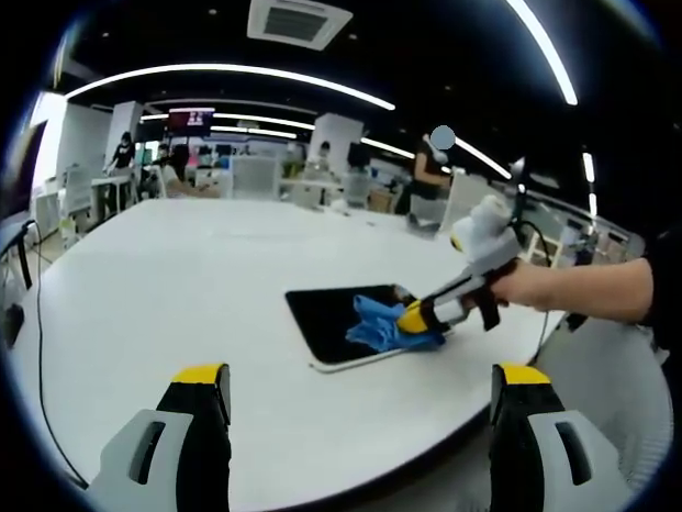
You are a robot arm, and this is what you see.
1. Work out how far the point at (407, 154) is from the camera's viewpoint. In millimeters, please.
About 5168 millimeters from the camera.
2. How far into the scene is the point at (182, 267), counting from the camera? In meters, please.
The point at (182, 267) sits about 0.36 meters away.
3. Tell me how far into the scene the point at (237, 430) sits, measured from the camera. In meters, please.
Maybe 0.14 meters.
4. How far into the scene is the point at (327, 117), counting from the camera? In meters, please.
I'd estimate 4.89 meters.
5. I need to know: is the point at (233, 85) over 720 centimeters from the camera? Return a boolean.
false
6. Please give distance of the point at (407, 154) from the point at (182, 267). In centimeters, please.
Somewhere around 575 centimeters.
